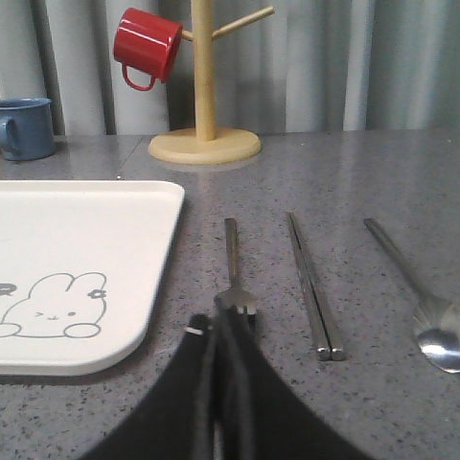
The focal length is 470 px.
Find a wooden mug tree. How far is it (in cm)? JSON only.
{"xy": [207, 143], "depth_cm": 61.1}
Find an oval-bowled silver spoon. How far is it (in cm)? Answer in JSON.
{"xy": [450, 337], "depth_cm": 25.6}
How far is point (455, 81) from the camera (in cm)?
67.5
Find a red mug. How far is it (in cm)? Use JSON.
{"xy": [148, 38], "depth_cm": 56.0}
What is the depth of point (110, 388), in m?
0.23
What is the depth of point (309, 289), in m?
0.30
